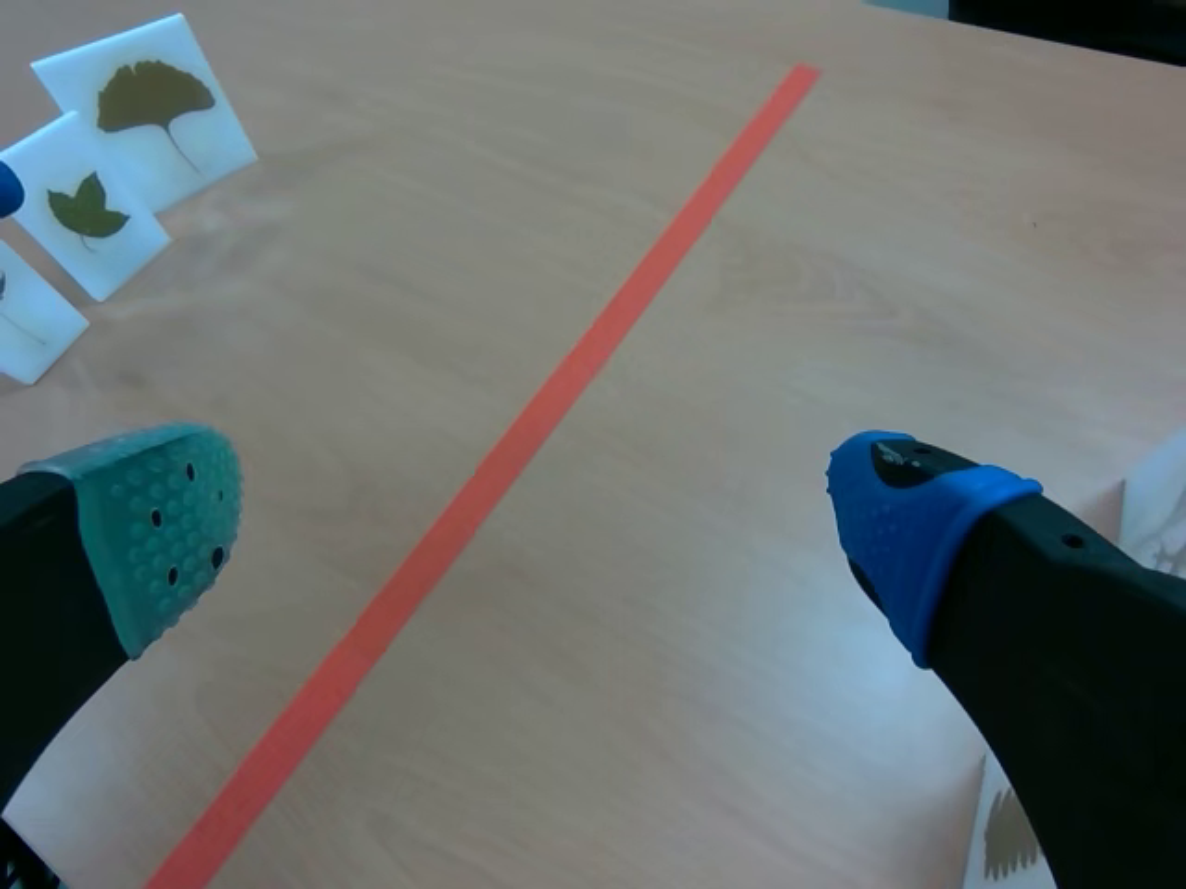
width (the ginkgo card seen at 158,93): 79 millimetres
est. distance the small-leaf card seen at 86,208 to the ginkgo card seen at 158,93: 86 millimetres
depth of the small-leaf card seen at 86,208: 429 millimetres
camera range to the ginkgo card seen at 158,93: 447 millimetres
